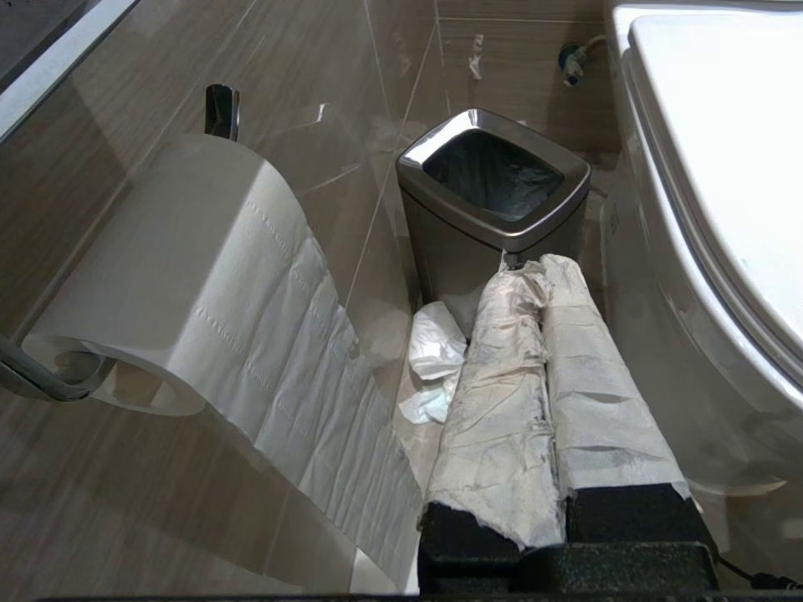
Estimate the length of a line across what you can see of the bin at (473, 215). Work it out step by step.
True span ≈ 25.5 cm
Edge pixels: (416, 259), (563, 149)
Apparent span = √((563 − 416)² + (259 − 149)²) = 184 px
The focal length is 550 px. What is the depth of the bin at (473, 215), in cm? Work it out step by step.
Depth = focal length × true span ÷ apparent span = 550 × 25.5 ÷ 184 = 76.2 cm
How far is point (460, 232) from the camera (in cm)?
67.2
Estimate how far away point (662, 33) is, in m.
0.565
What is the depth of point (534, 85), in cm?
103.6
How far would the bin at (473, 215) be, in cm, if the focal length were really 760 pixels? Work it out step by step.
Depth = focal length × true span ÷ apparent span = 760 × 25.5 ÷ 184 = 105.3 cm
